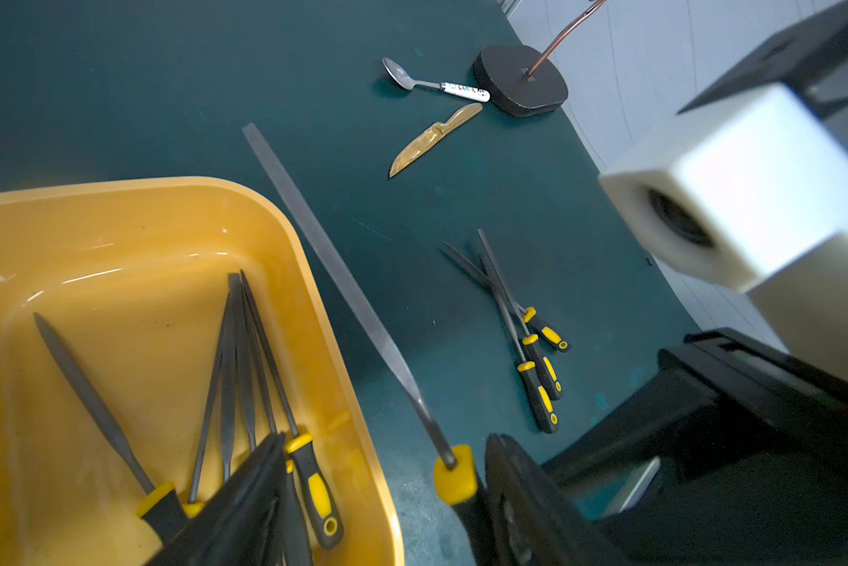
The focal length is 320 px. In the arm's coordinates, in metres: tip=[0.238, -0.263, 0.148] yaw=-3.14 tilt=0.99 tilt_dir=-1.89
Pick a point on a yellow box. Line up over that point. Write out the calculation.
Yellow box: pixel (117, 257)
Where the gripper would land: (305, 447)
Error right in the image ≈ -0.125 m
Error up in the image ≈ 0.097 m
Image right, in the arm's axes = (cos(yaw), sin(yaw)) = (cos(-3.14), sin(-3.14)) = (-1.000, -0.002)
Image up, in the arm's axes = (-sin(yaw), cos(yaw)) = (0.002, -1.000)
Move = error right * image right + error up * image up = -0.125 * (-1.000, -0.002) + 0.097 * (0.002, -1.000) = (0.125, -0.097) m
Target = tip + move = (0.238, -0.263) + (0.125, -0.097) = (0.363, -0.360) m
Distance to move = sqrt(0.125^2 + (-0.097)^2) = 0.158 m
Already lined up (within 0.02 m)? 0.158 >= 0.02, so no
